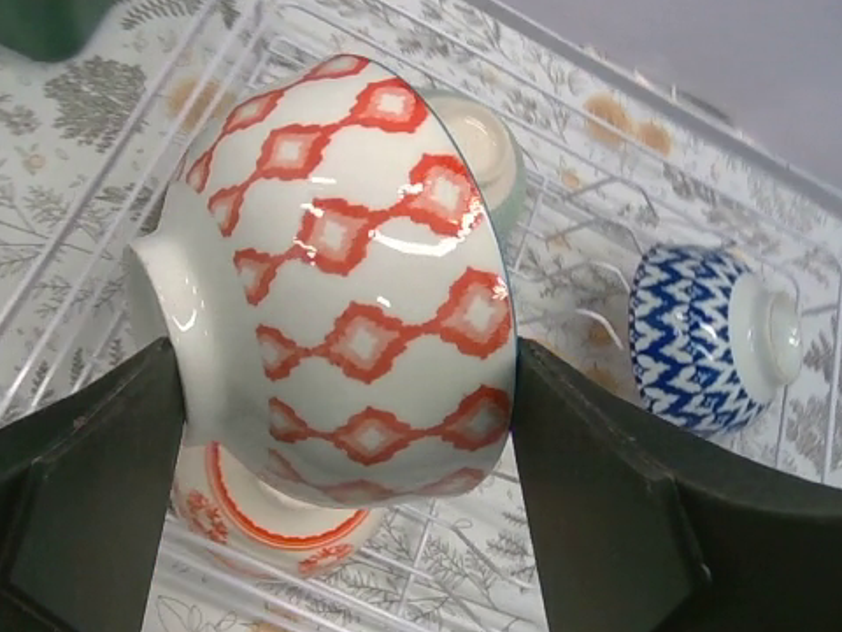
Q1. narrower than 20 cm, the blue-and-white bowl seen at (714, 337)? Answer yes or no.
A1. yes

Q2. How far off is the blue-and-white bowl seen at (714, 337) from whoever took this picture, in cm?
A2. roughly 33.9 cm

